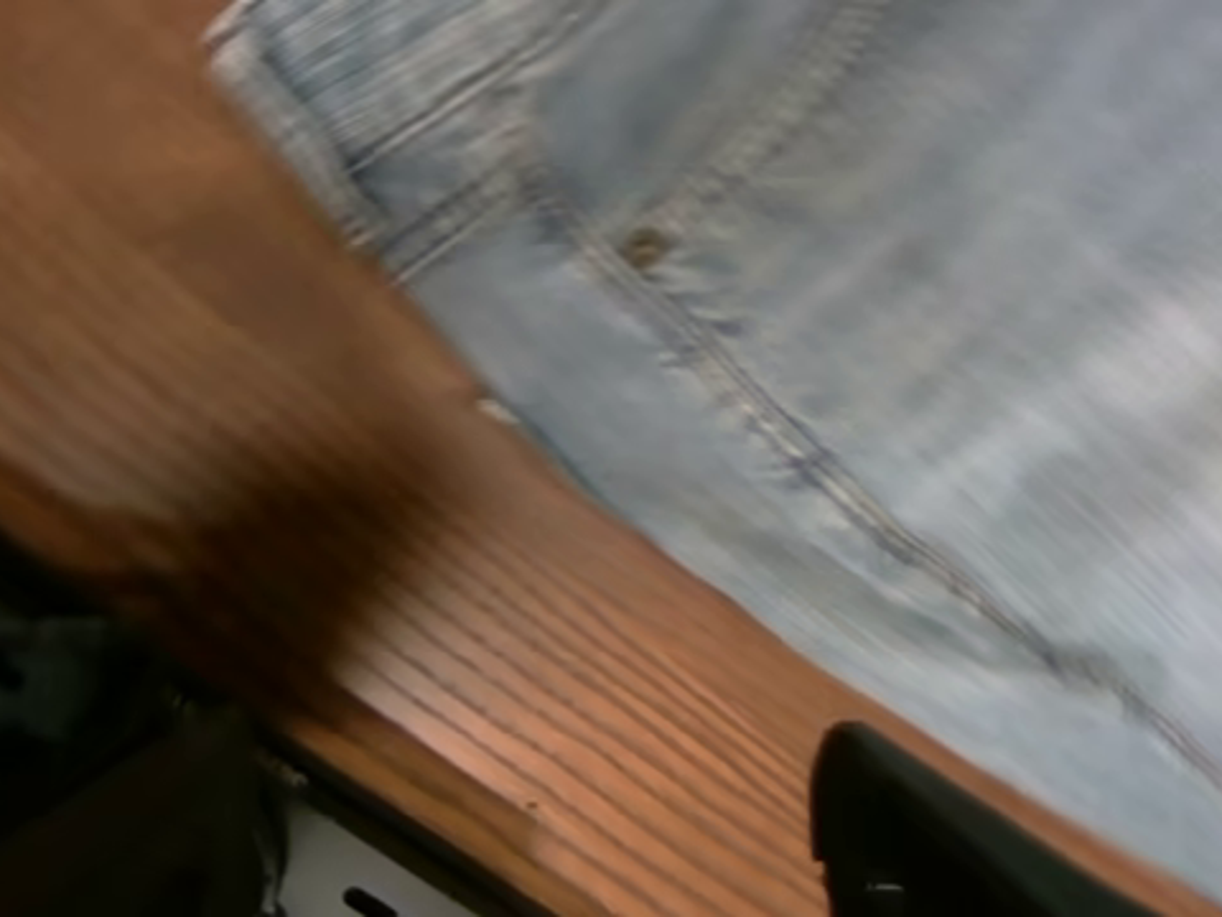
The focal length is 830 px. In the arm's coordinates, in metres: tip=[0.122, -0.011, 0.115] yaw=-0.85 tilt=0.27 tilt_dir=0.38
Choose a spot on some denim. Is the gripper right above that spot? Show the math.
Denim: at (874, 266)
Spot straight below the gripper: (492, 491)
Offset right in the image ≈ 0.099 m
Offset up in the image ≈ 0.060 m
Image right, in the arm's axes = (cos(yaw), sin(yaw)) = (cos(-0.85), sin(-0.85)) = (0.660, -0.751)
Image up, in the arm's axes = (-sin(yaw), cos(yaw)) = (0.751, 0.660)
Move = offset right × image right + offset up × image up = 0.099 × (0.660, -0.751) + 0.060 × (0.751, 0.660) = (0.110, -0.035) m
Target = tip + move = (0.122, -0.011) + (0.110, -0.035) = (0.232, -0.046) m
Distance to move = √(0.110² + (-0.035)²) = 0.115 m
Lined up (within 0.02 m)? 0.115 ≥ 0.02, so no
